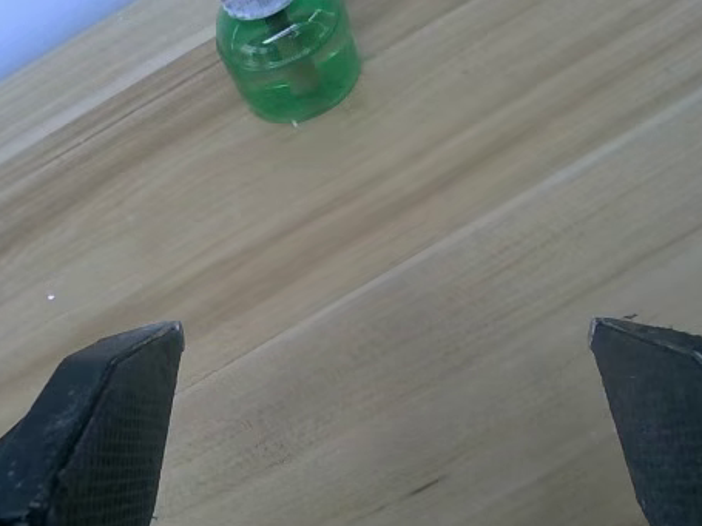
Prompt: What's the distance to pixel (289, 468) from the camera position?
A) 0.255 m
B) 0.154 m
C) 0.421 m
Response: B

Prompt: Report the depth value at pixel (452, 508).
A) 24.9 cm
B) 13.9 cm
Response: B

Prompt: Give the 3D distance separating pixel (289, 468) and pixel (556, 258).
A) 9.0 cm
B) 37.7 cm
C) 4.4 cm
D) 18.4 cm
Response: A

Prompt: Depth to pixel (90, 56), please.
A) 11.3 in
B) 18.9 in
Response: A

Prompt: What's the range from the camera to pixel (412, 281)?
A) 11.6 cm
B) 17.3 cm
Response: B

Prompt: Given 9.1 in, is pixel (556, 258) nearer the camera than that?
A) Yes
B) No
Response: A

